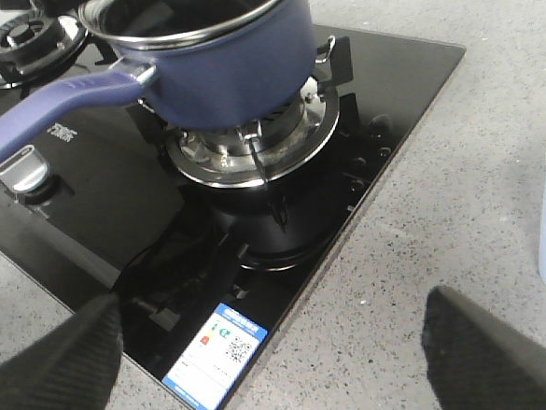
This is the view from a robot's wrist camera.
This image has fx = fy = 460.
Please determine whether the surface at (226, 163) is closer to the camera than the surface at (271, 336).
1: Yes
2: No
2: No

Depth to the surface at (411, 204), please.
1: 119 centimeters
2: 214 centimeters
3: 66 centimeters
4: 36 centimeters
4: 36 centimeters

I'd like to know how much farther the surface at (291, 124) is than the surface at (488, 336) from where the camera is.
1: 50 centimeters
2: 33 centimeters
2: 33 centimeters

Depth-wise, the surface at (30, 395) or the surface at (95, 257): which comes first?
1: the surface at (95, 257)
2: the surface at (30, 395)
2: the surface at (30, 395)

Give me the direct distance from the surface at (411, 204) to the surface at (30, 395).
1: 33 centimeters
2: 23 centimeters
1: 33 centimeters

